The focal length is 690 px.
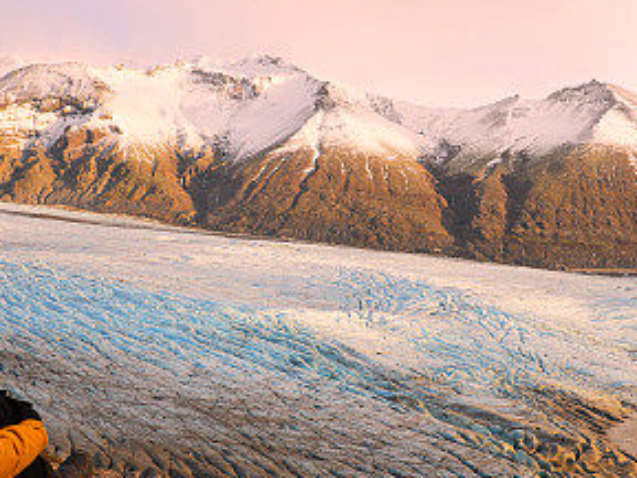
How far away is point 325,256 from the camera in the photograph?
96.4ft

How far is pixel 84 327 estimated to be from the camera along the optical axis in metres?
16.1

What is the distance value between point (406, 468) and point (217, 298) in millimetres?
10157

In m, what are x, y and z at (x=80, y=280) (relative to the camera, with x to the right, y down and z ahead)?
(-6.58, 1.26, 20.34)

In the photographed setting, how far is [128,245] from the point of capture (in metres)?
29.3

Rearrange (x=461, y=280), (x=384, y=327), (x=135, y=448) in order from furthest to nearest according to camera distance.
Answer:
(x=461, y=280) > (x=384, y=327) > (x=135, y=448)

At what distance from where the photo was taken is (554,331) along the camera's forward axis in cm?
2043

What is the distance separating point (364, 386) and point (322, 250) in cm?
1968

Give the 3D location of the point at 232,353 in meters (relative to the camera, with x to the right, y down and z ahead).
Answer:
(-1.75, 2.50, 14.90)

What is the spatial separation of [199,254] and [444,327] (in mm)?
11292

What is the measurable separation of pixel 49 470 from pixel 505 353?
577 inches

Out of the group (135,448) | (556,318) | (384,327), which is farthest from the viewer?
(556,318)

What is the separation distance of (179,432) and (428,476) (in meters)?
3.90

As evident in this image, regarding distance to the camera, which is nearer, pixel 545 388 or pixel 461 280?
pixel 545 388

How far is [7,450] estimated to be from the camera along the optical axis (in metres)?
3.06

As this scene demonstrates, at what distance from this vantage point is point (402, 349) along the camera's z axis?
16188 millimetres

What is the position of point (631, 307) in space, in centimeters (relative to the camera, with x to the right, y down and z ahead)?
(1292, 284, 2678)

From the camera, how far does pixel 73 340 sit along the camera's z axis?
49.8 ft

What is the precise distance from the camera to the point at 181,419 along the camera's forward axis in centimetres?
1132

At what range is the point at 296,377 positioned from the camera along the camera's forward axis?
44.8 ft

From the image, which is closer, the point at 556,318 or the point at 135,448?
the point at 135,448

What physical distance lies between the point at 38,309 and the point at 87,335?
8.70 ft

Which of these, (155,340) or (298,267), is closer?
(155,340)
